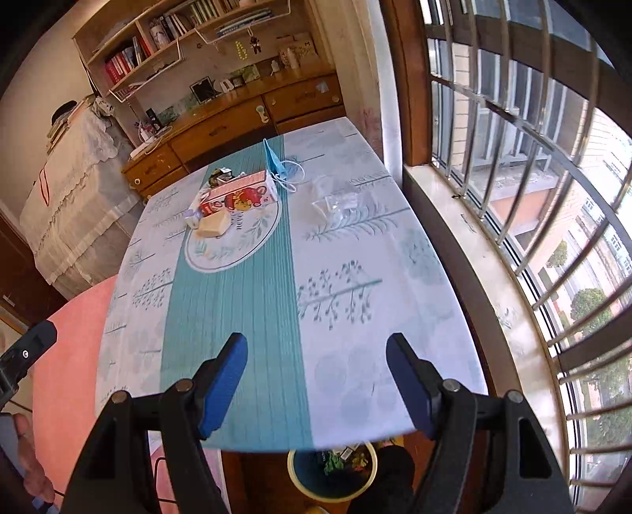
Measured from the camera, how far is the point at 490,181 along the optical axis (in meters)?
0.523

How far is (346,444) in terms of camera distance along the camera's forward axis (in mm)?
197

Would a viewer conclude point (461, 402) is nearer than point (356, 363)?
Yes

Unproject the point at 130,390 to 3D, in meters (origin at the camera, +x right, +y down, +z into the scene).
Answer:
(-0.310, 0.195, 0.275)

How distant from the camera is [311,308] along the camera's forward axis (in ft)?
0.923

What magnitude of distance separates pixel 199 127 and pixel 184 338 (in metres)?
0.965

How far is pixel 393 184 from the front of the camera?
35.5 centimetres

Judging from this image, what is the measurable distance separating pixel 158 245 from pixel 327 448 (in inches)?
19.54

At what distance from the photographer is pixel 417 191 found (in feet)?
2.773

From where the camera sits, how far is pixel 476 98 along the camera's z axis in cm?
40.1

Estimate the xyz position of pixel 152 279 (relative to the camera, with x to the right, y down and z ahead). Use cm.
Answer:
(-32.3, 1.4, 39.4)

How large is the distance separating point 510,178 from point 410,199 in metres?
0.840

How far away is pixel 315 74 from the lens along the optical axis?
743mm

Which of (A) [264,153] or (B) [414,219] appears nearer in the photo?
(B) [414,219]

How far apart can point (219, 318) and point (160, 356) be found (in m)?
0.126

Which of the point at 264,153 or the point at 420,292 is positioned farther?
the point at 264,153

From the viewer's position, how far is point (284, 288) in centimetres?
30.6

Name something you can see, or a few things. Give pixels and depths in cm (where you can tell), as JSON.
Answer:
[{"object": "clear plastic bag", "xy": [336, 201]}, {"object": "pink-red carton", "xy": [241, 194], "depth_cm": 37.6}, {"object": "yellow-rimmed bin", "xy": [331, 470], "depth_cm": 59.0}, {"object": "barred window", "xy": [533, 197]}, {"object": "blue face mask", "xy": [276, 162], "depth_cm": 42.0}, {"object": "cream box", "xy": [213, 224], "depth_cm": 38.5}]
